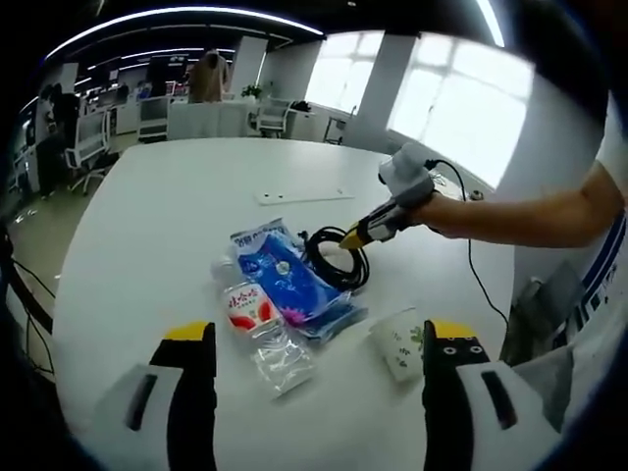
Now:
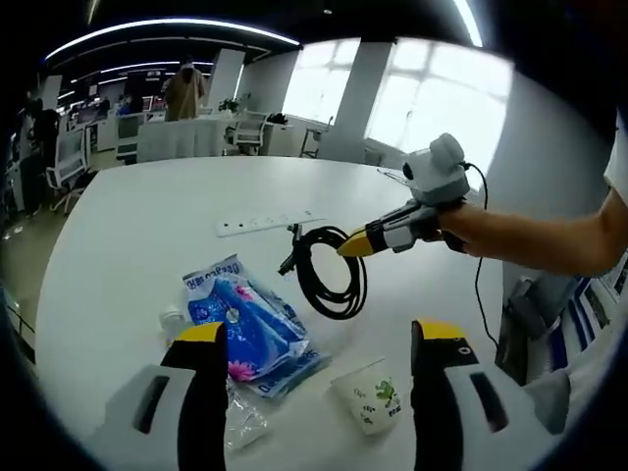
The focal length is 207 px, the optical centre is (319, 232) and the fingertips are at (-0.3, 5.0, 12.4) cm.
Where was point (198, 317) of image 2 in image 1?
[248, 269]
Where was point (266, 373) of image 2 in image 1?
[315, 317]
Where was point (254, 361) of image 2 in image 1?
[304, 307]
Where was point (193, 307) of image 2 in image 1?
[243, 260]
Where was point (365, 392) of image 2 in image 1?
[401, 335]
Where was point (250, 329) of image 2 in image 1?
[300, 280]
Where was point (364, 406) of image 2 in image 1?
[400, 349]
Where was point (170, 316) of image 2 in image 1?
[224, 265]
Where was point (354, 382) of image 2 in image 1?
[391, 327]
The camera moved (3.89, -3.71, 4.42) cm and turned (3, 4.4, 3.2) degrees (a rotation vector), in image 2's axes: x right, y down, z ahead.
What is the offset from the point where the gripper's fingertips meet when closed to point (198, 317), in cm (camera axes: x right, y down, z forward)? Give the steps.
Same point in image 1: (248, 269)
Lens distortion: too large to triangulate
Estimated depth: about 20.8 cm
Right of the camera: about -14.9 cm
Down from the camera: about 10.4 cm
From the fingertips = (right, down, depth) - fingertips = (-14.9, 10.4, 20.8) - (-0.3, 5.0, 12.4) = (-14.6, 5.4, 8.4) cm
If I closed now, would that point be between the fingertips? no
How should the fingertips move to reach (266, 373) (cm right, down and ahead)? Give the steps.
Same point in image 1: (315, 317)
Lens distortion: too large to triangulate
Estimated depth: about 17.6 cm
Right of the camera: about -5.6 cm
Down from the camera: about 14.8 cm
From the fingertips = (right, down, depth) - fingertips = (-5.6, 14.8, 17.6) - (-0.3, 5.0, 12.4) = (-5.3, 9.8, 5.2) cm
If I closed now, would that point be between the fingertips? no
